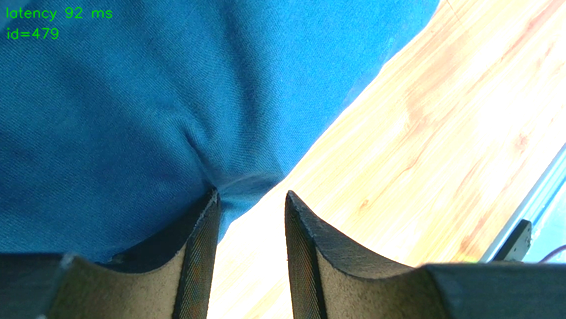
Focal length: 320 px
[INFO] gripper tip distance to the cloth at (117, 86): 7 centimetres
